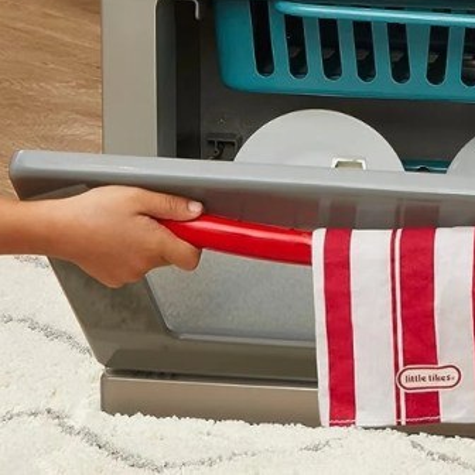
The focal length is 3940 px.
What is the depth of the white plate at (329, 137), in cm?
249.1
